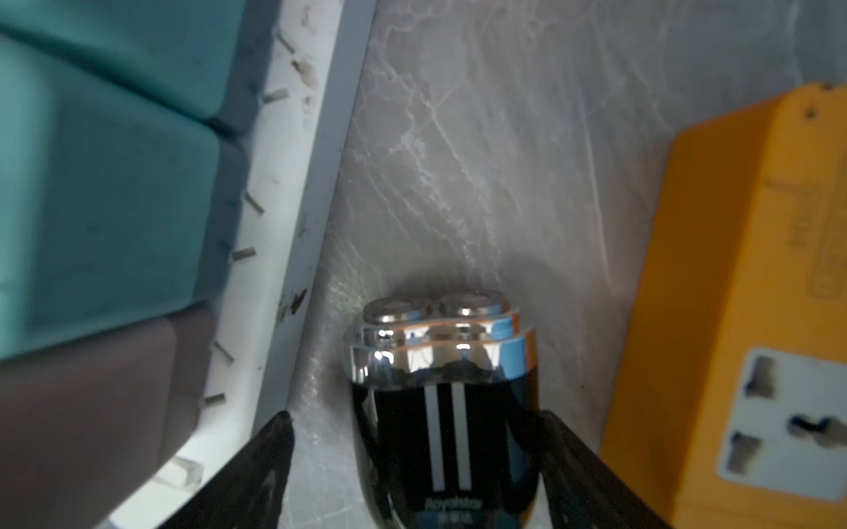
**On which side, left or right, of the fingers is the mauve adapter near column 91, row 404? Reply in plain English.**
Horizontally, the mauve adapter near column 91, row 404 is offset from the gripper to the left.

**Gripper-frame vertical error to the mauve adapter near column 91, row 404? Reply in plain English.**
For the arm to point straight at the mauve adapter near column 91, row 404, its up/down shift in the gripper's own frame is 1.6 inches up.

